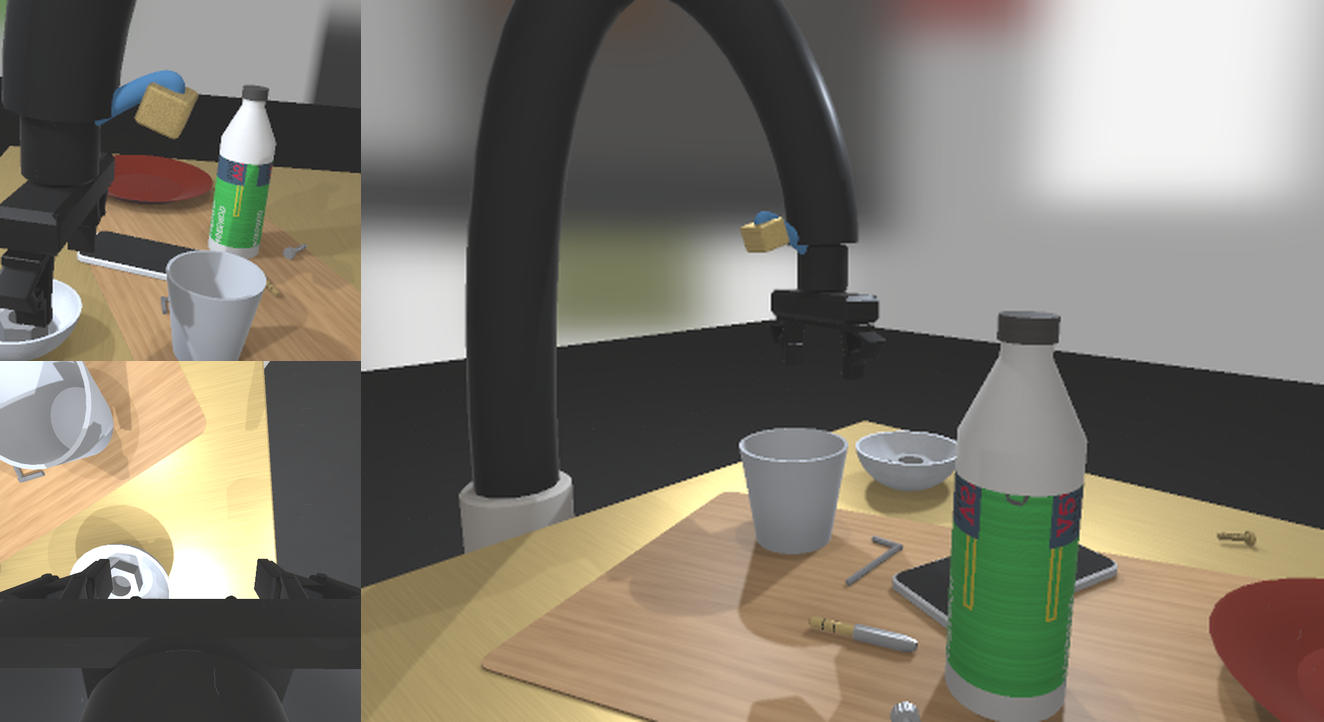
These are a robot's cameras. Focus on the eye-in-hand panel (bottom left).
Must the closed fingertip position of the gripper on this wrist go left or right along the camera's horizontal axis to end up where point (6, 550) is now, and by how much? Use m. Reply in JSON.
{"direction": "left", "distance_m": 0.201}

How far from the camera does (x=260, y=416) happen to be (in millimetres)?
198

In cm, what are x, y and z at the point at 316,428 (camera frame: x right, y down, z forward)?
(47.3, -39.0, 74.8)

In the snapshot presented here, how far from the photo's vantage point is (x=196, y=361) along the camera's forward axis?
187mm

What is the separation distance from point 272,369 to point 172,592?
2.692ft

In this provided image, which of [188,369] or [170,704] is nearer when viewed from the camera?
[170,704]

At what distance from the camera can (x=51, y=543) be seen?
0.801 feet

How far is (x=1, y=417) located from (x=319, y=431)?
903 millimetres

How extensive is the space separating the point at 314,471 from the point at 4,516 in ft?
2.987

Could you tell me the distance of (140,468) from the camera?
0.214 meters

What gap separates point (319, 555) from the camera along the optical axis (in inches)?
35.08

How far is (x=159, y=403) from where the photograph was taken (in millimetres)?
196

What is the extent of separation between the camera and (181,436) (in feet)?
0.670

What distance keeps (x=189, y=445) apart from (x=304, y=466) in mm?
753

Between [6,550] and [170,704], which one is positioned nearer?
[170,704]

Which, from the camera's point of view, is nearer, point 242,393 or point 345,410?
point 242,393

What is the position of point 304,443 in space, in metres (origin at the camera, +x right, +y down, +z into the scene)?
(0.438, -0.346, 0.764)

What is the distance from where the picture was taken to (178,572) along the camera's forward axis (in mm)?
250

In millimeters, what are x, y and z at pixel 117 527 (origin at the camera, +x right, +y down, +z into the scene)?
(-69, -15, 236)

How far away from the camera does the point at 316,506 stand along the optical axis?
830mm

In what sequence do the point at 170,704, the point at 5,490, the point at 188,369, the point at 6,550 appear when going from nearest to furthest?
the point at 170,704, the point at 188,369, the point at 5,490, the point at 6,550

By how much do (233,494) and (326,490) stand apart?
0.784 metres

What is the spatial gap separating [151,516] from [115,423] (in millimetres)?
94

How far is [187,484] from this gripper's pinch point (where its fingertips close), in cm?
11.8

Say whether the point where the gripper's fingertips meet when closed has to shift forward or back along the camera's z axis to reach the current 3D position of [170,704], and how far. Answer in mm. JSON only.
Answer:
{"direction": "back", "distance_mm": 94}

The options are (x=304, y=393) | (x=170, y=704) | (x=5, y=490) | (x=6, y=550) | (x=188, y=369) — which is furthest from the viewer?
(x=304, y=393)

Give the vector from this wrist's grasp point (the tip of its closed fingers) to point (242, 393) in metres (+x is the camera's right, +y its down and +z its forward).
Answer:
(0.053, -0.152, 0.063)
